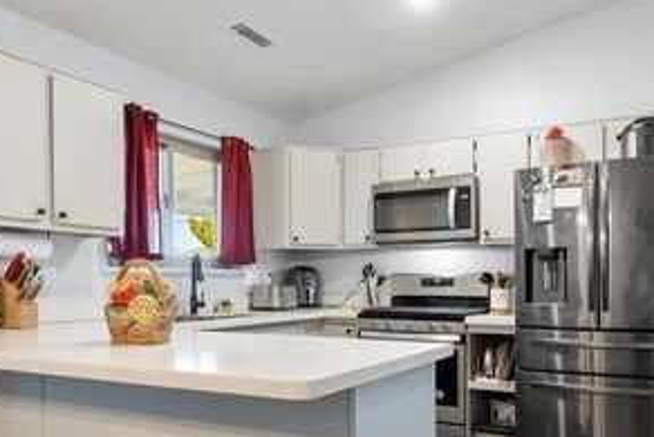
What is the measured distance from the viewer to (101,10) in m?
3.33

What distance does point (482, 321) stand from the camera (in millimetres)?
3720

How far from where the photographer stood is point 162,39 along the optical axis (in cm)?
370

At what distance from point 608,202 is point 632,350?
2.62 ft

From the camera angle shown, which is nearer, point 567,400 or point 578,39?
point 567,400

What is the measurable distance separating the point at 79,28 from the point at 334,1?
4.62 feet

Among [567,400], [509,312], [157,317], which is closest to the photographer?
[157,317]

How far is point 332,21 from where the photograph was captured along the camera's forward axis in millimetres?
3872

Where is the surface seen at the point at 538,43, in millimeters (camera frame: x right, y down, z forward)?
(1498, -1197, 4411)

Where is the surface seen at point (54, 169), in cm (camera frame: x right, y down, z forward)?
(-127, -21, 293)

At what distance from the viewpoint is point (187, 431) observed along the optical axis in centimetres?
170

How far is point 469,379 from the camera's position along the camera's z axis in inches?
146

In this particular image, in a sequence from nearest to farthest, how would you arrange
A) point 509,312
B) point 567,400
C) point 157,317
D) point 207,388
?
point 207,388
point 157,317
point 567,400
point 509,312

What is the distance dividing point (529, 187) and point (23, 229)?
2.71 m

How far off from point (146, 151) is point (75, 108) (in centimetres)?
68

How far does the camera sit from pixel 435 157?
173 inches

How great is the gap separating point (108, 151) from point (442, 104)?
2.57 metres

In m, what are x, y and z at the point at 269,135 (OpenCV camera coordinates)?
(-0.46, -0.64, 5.07)

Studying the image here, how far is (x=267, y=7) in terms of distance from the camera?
3619 millimetres

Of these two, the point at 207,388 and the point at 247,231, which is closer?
the point at 207,388

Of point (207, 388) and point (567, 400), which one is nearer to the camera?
point (207, 388)

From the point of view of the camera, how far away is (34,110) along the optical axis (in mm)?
2861

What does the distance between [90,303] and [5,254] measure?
1.78ft
